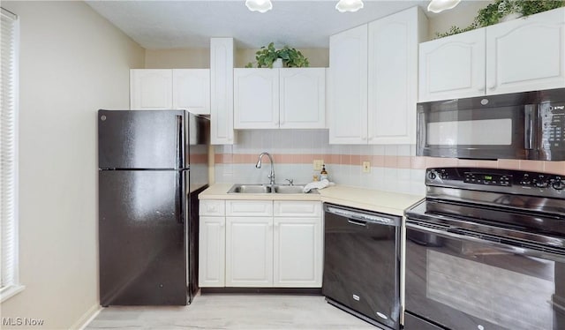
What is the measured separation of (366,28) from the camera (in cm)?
225

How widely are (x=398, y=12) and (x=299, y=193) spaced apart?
1620mm

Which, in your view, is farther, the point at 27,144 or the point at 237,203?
the point at 237,203

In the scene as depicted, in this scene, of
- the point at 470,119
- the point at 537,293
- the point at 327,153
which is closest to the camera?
the point at 537,293

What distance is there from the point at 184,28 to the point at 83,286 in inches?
84.6

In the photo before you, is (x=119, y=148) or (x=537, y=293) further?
(x=119, y=148)

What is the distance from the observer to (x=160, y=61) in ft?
9.61

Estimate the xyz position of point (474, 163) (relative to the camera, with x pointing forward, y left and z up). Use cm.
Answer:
(202, -139, 1)

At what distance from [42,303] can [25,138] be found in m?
0.95

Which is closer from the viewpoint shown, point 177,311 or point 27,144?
point 27,144

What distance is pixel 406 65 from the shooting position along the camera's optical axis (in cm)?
206

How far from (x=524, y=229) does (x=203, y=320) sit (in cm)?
207

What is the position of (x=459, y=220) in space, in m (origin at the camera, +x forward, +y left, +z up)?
(1.56, -0.99, -0.31)

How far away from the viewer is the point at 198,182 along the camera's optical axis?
2434mm

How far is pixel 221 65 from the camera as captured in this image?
8.41 feet

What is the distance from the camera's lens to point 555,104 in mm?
1415

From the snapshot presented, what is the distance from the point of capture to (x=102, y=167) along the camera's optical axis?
6.82 feet

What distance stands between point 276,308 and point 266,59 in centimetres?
213

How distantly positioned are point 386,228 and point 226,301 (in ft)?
4.69

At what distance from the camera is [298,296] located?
2373 mm

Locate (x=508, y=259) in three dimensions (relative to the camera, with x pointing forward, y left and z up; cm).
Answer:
(139, -113, -47)

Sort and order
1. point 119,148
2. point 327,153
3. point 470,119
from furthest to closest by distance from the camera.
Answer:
point 327,153
point 119,148
point 470,119

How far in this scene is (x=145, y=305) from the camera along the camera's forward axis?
216 cm
